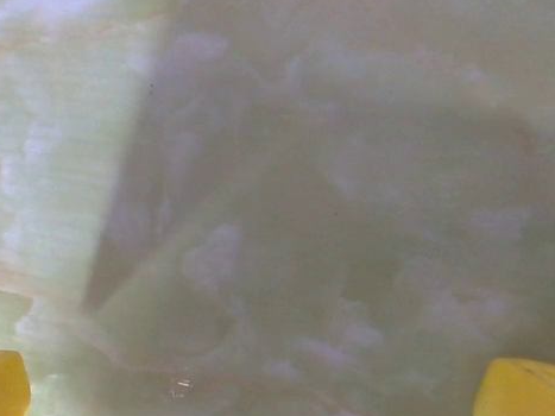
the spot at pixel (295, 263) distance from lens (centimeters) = 9.4
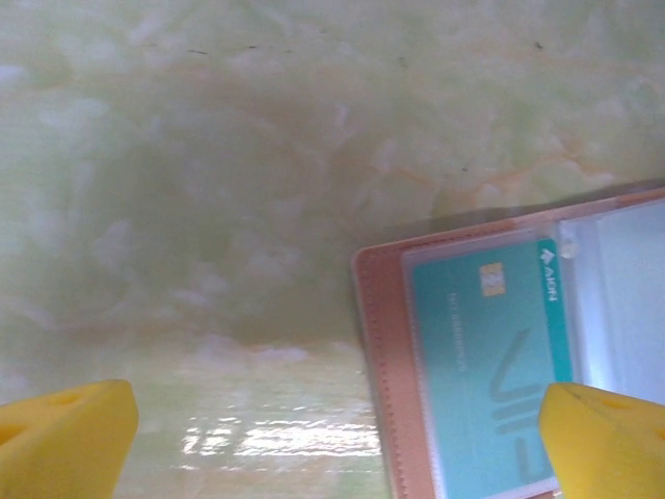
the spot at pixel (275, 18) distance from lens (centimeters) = 13.2
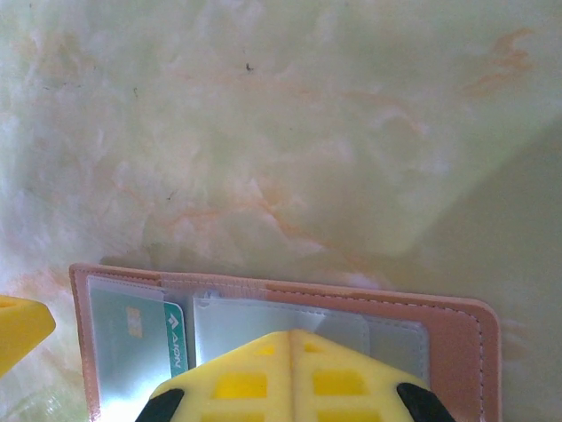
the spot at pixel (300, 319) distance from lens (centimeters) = 9.6
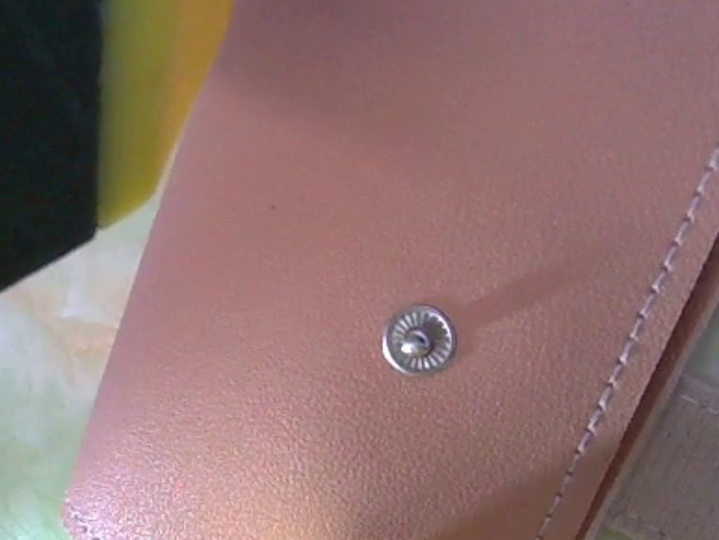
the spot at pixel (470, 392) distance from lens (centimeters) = 9.0
